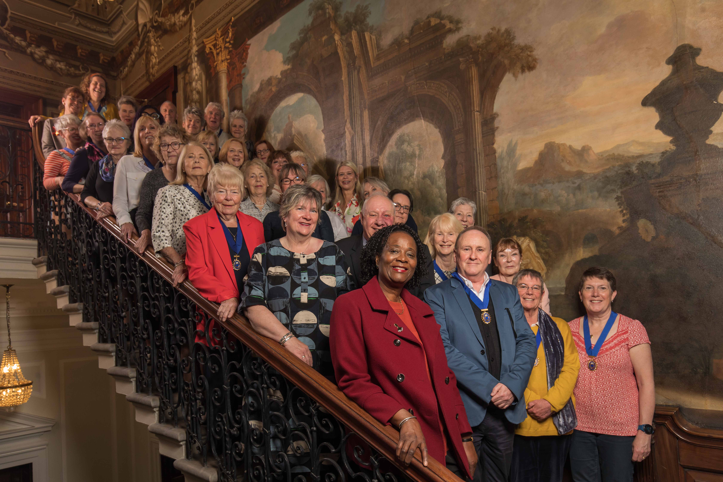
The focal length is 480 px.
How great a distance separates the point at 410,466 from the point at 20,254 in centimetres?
563

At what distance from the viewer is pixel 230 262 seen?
282 centimetres

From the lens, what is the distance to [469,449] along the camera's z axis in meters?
2.28

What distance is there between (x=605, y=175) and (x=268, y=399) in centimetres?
295

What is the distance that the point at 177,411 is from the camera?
317 centimetres

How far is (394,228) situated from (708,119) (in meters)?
2.45

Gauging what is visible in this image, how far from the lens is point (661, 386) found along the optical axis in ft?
11.0

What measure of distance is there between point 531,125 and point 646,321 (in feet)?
5.97

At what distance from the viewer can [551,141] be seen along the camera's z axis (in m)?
4.02

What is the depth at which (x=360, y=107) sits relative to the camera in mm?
5828

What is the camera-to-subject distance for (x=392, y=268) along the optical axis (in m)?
2.22

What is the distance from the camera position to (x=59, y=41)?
32.5 ft

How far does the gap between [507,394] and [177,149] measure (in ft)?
9.84

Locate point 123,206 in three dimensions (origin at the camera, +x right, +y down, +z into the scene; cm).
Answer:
(-197, -28, 400)

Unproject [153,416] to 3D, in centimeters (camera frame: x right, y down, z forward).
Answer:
(-144, 121, 334)

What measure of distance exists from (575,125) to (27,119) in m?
10.1

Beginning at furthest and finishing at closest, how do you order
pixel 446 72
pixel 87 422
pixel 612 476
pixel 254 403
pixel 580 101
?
pixel 87 422 → pixel 446 72 → pixel 580 101 → pixel 612 476 → pixel 254 403

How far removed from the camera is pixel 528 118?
419cm

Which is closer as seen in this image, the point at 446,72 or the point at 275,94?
the point at 446,72

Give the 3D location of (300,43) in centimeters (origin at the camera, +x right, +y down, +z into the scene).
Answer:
(-84, -274, 668)

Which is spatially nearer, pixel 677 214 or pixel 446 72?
pixel 677 214

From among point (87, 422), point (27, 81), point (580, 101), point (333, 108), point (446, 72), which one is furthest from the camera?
point (27, 81)

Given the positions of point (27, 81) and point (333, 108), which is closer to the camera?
point (333, 108)
